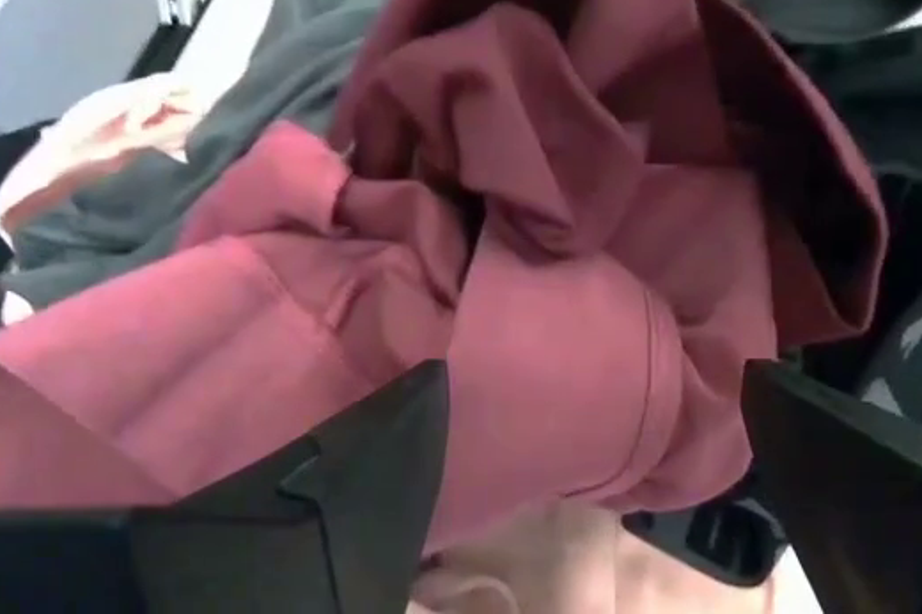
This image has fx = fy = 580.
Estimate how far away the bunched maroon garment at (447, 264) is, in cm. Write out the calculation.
True size ≈ 15.8 cm
Edges: (149, 264), (880, 264)
Size in the image = 880 − 149 = 731 px
Distance from the camera = focal length × true size ÷ size in the image = 580 × 15.8 ÷ 731 = 12.5 cm
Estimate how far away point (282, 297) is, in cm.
12.3
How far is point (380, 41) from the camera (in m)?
0.125
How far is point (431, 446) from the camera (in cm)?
9.2
